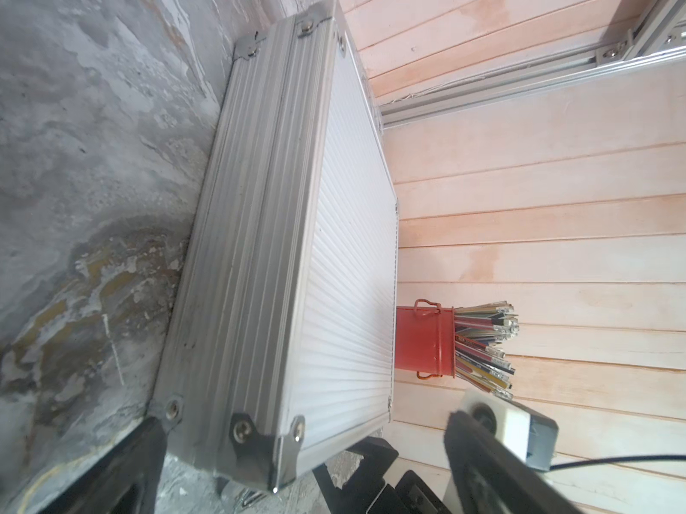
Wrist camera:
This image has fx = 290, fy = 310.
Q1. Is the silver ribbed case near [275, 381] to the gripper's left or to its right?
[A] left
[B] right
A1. [A] left

